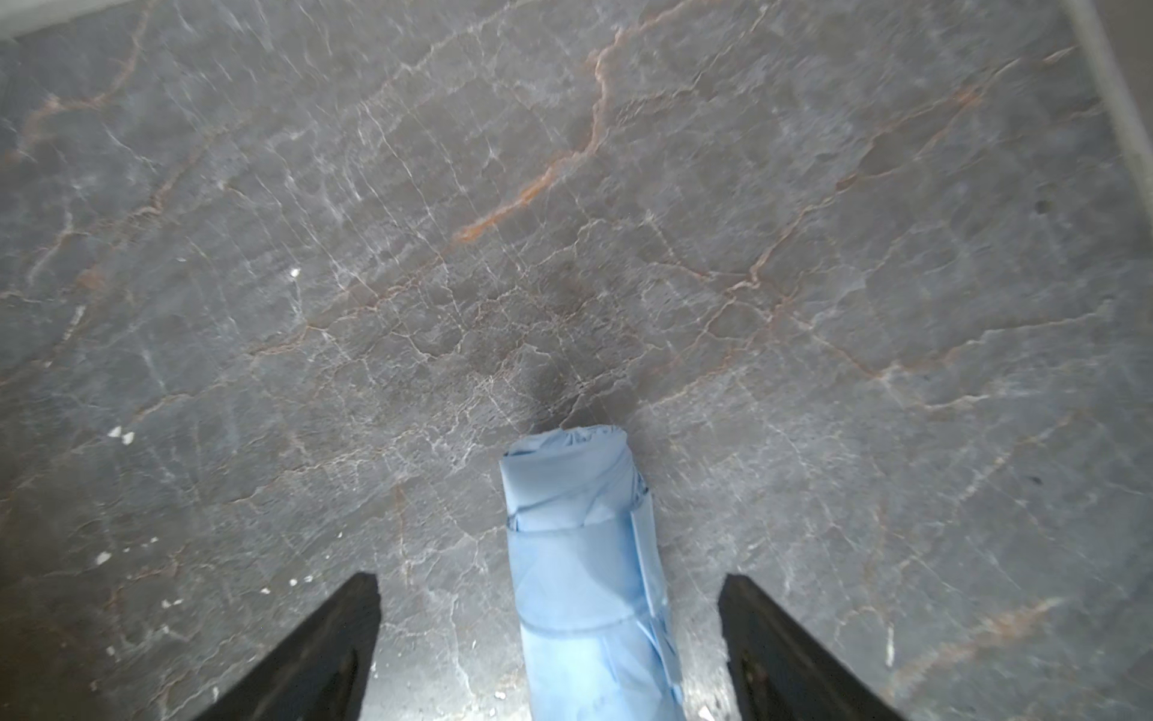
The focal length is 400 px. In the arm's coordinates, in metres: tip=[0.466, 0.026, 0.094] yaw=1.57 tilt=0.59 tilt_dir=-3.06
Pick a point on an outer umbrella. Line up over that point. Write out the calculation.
Outer umbrella: at (602, 667)
Where the gripper would land: (562, 553)
Error right in the picture ~ 0.012 m
Error up in the picture ~ -0.030 m
Picture right, in the arm's axes = (cos(yaw), sin(yaw)) = (cos(1.57), sin(1.57)) = (0.001, 1.000)
Picture up, in the arm's axes = (-sin(yaw), cos(yaw)) = (-1.000, 0.001)
Move = error right * picture right + error up * picture up = 0.012 * (0.001, 1.000) + (-0.030) * (-1.000, 0.001) = (0.030, 0.012) m
Goal = tip + move = (0.466, 0.026) + (0.030, 0.012) = (0.496, 0.038) m
Length of the move = sqrt(0.030**2 + 0.012**2) = 0.032 m
Already lined up (within 0.02 m)? 0.032 >= 0.02, so no
